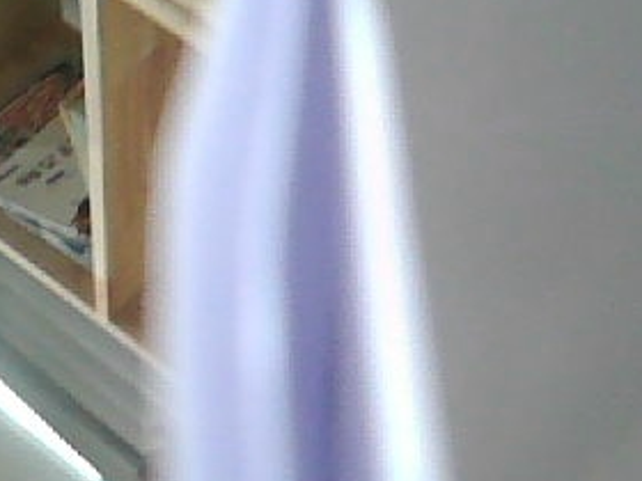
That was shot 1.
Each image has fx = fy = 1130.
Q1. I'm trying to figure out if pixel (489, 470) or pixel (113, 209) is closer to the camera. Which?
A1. Pixel (489, 470).

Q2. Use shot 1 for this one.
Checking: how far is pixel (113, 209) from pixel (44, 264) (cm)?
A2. 18.9cm.

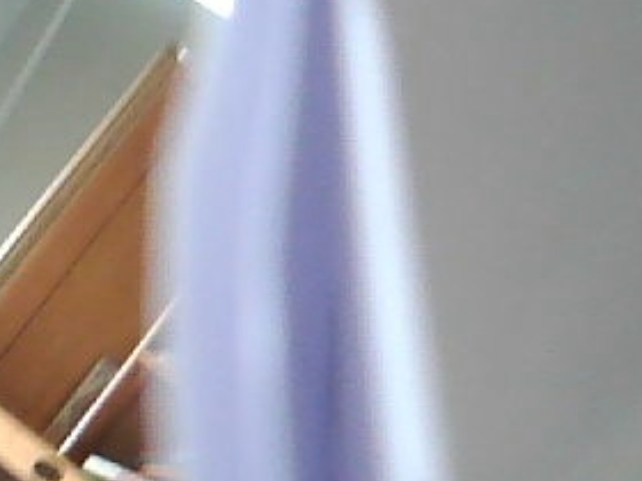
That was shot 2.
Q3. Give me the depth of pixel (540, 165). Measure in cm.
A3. 34.2cm.

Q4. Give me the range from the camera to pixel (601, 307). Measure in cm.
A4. 34.9cm.

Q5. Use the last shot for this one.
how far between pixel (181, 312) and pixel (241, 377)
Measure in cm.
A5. 1.3cm.

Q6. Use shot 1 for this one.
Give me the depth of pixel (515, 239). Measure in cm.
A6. 22.6cm.

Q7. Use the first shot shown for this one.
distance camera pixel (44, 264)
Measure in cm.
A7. 115.6cm.

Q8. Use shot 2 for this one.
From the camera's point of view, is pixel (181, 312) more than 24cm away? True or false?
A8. False.

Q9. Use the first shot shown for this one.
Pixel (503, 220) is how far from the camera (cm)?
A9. 23.2cm.

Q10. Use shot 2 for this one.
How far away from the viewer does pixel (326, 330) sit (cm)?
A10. 11.9cm.

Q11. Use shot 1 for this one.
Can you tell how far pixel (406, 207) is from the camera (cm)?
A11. 32.0cm.

